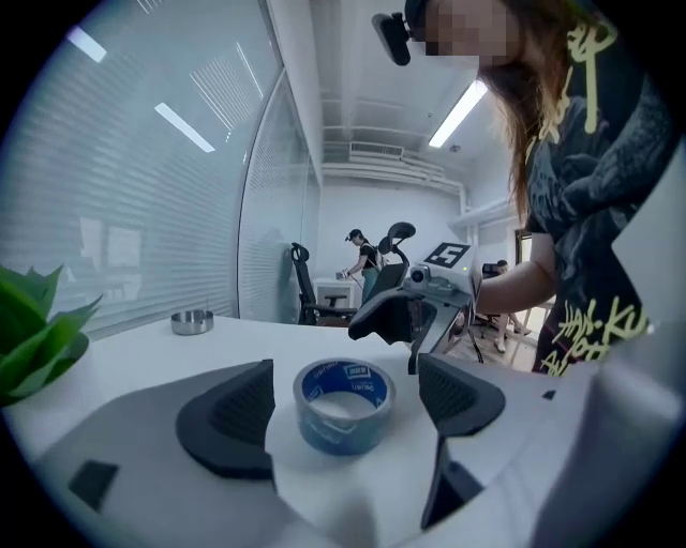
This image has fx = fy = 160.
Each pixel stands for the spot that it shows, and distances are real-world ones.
The direct distance between the point at column 427, row 346 and the point at column 227, row 189 works out to 0.81 meters.
The direct distance between the point at column 283, row 400 and the point at column 478, row 198 works out to 4.01 meters.
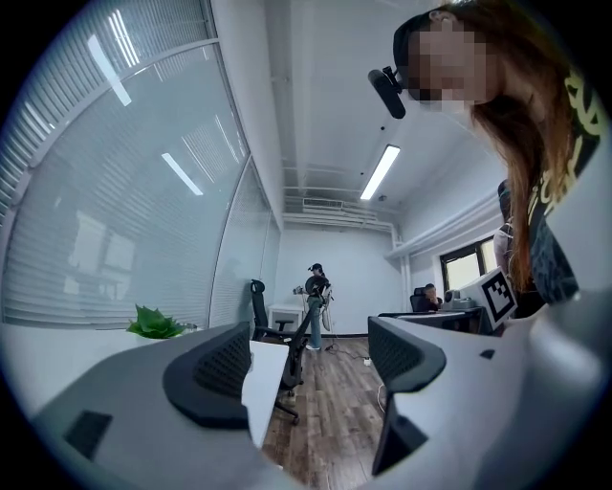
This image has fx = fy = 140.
The direct distance between the point at column 391, row 187 and the point at column 384, row 256 works out to 1.76 meters.
The direct distance between the point at column 179, row 195 and the point at column 360, row 275 works out to 3.49 meters.
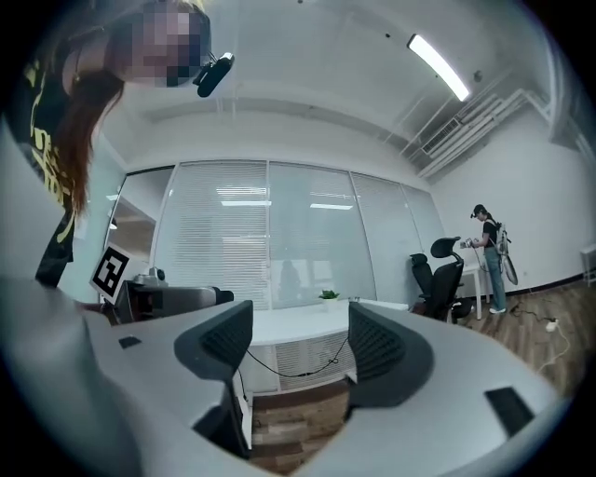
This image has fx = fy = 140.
The direct distance between the point at column 342, row 220 and the point at column 221, row 175 works out to 1.42 meters.
The direct distance between the point at column 305, row 126 and the point at column 331, row 167 works out to 0.95 meters.
